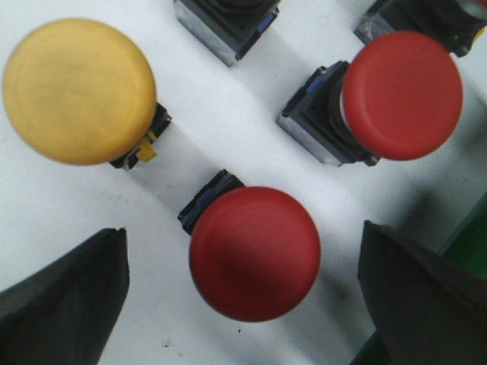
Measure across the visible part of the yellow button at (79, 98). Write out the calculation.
Actual size ≈ 3.7 cm
Edge pixels: (79, 19), (79, 163)
Size in pixels = 163 - 19 = 144 px
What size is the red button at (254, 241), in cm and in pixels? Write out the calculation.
Actual size ≈ 3.8 cm
Edge pixels: (254, 187), (254, 321)
Size in pixels = 321 - 187 = 134 px
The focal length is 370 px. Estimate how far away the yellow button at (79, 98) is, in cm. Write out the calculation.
Depth = focal length * actual size / size in pixels = 370 * 3.7 / 144 = 9.5 cm
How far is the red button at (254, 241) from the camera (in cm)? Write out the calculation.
Depth = focal length * actual size / size in pixels = 370 * 3.8 / 134 = 10.5 cm
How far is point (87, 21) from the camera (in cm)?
9.9
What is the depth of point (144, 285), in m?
0.17
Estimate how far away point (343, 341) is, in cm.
19.1
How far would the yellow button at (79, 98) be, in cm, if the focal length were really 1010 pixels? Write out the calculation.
Depth = focal length * actual size / size in pixels = 1010 * 3.7 / 144 = 26.0 cm
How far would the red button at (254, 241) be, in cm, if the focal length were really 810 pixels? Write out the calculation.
Depth = focal length * actual size / size in pixels = 810 * 3.8 / 134 = 23.0 cm
